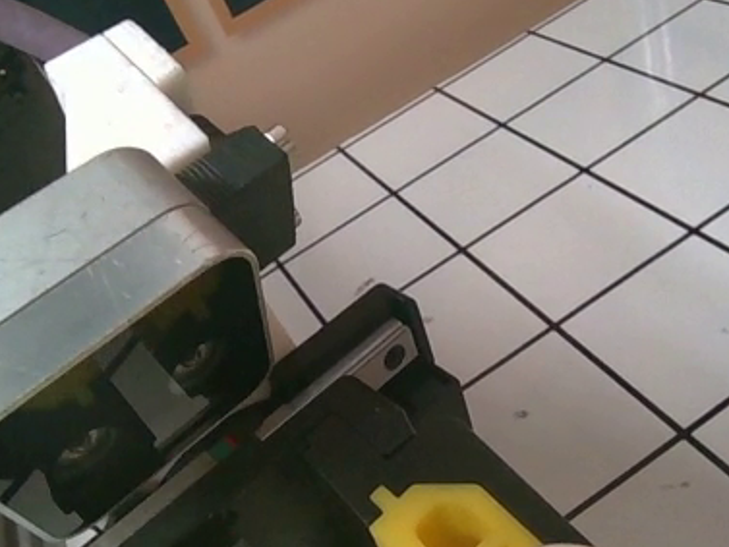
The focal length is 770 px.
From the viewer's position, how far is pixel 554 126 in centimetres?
56.4

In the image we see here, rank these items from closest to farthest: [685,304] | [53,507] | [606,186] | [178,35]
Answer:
[53,507], [685,304], [606,186], [178,35]

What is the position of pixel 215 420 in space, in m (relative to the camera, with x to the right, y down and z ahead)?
(-0.024, 0.023, 0.120)

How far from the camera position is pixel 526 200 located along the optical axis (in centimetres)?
51.2

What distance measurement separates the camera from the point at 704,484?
1.045 ft

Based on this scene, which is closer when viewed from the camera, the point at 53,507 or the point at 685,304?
the point at 53,507

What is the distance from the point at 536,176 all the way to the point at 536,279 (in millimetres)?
103

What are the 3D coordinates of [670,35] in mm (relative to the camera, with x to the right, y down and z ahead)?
(236, -183, 597)

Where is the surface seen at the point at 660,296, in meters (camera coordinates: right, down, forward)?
(0.159, 0.013, 0.406)

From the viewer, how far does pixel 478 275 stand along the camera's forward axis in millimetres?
474

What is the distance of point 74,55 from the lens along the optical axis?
11.9 centimetres

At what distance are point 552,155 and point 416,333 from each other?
403 mm

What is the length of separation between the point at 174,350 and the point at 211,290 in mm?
10

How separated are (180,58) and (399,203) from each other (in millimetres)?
235

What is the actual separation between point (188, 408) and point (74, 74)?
0.173 ft

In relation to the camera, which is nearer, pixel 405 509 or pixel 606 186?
pixel 405 509

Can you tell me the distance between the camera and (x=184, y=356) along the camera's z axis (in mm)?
101

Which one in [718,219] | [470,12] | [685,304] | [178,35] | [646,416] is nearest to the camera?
[646,416]

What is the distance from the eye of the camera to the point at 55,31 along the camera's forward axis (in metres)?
0.126

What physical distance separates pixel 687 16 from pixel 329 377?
0.570 m

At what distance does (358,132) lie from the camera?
2.422 ft

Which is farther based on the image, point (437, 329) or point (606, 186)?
point (606, 186)

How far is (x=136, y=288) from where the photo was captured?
0.285ft
